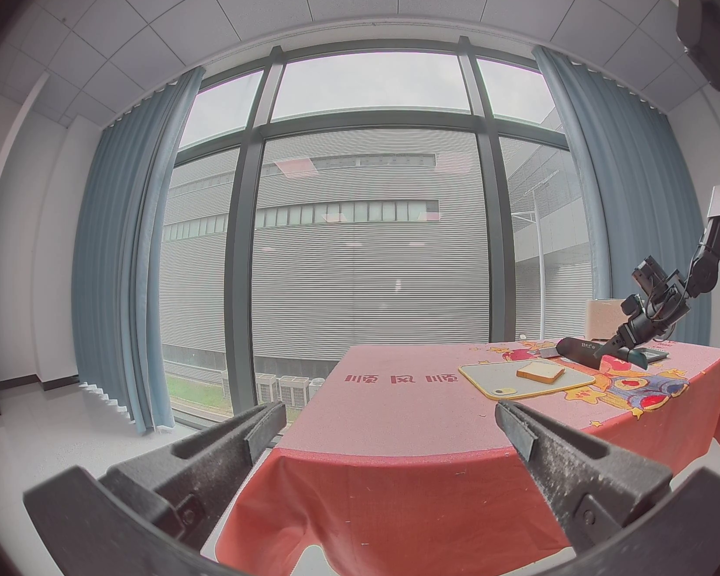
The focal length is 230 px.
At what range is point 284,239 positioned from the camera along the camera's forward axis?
1.28 m

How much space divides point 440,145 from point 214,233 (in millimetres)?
1474

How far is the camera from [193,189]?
1332 millimetres

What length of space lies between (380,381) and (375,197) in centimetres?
104.9

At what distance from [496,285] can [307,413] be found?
1.10m

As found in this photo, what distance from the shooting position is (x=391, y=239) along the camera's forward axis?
1.21m

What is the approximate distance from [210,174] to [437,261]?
156.6cm

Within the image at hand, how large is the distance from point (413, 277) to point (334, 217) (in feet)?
1.79

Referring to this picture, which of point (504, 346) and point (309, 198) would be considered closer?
point (504, 346)

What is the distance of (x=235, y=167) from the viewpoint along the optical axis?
4.230 ft

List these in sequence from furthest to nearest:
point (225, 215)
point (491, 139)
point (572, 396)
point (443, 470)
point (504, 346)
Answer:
point (225, 215) → point (491, 139) → point (504, 346) → point (572, 396) → point (443, 470)

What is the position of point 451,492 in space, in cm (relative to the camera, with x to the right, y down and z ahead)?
(9.3, 21.9, 17.9)

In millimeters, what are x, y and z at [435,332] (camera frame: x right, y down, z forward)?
(401, 239, 1161)

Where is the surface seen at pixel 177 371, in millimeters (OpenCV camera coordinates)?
(-1304, 573, 1327)

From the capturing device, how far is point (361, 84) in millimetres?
1261

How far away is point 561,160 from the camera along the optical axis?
1068mm

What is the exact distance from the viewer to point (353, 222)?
123.7cm

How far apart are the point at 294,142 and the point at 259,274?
0.86 m

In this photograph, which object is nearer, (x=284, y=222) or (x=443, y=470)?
(x=443, y=470)

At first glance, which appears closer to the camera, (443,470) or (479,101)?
(443,470)

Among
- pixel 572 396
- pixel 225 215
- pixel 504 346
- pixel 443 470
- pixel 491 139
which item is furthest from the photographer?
pixel 225 215

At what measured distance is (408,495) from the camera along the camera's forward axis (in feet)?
0.60

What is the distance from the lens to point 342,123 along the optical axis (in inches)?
48.45
